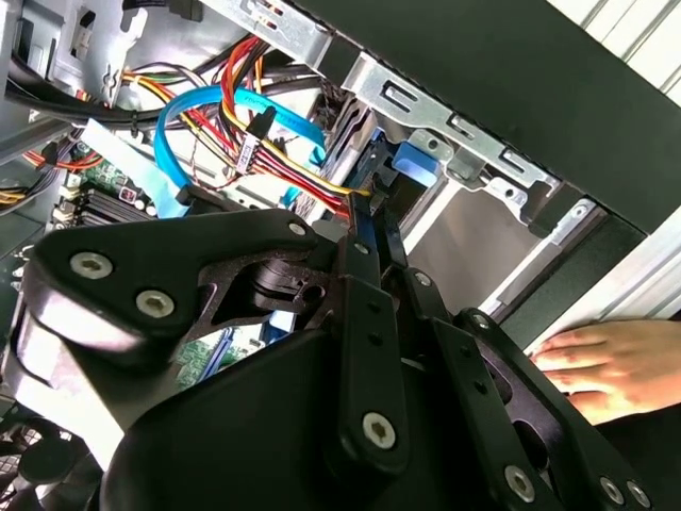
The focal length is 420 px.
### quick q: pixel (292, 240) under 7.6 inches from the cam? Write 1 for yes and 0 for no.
1

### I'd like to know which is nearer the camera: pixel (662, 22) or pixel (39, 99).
pixel (39, 99)

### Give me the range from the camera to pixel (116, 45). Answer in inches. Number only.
8.9

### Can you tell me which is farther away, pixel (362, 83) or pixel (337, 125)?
pixel (337, 125)

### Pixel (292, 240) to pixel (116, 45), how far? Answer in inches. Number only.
7.8

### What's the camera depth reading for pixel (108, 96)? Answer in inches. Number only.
9.5

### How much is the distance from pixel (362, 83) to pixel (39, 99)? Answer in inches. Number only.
7.0

